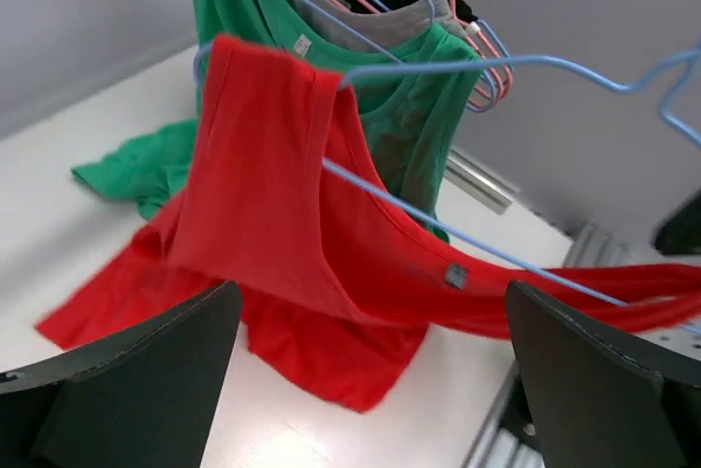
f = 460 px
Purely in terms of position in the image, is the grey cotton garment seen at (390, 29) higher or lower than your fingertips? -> higher
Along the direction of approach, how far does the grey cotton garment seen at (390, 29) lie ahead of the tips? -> about 11.9 inches
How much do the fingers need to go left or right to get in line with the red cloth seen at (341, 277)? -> left 1.0 inches
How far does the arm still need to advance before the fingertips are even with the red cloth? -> about 4.7 inches
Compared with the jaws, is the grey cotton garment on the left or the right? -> right
